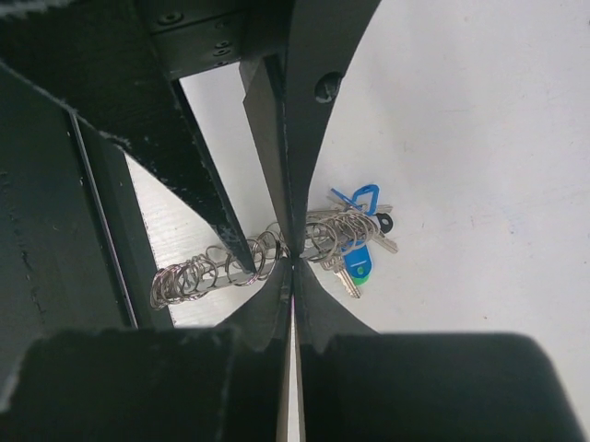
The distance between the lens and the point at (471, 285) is 30.9 cm.
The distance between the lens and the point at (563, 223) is 31.0 cm.
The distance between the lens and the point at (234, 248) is 13.2 cm.
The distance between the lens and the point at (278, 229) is 29.7 cm.
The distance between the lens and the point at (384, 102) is 29.9 cm.
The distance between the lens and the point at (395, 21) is 29.7 cm.
